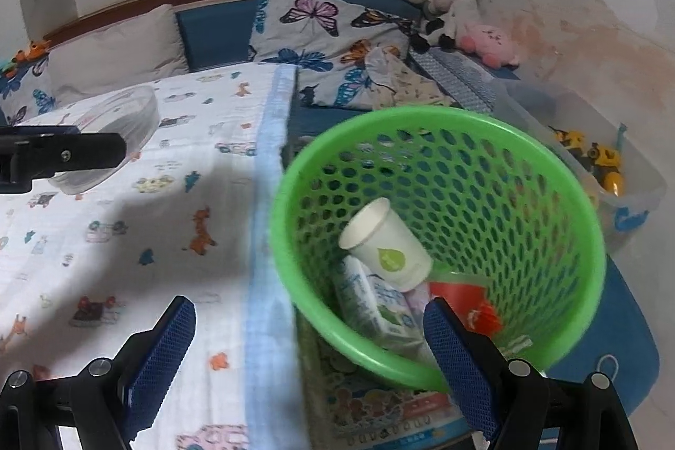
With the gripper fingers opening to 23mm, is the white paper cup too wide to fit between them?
yes
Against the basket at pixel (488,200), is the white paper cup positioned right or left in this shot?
left
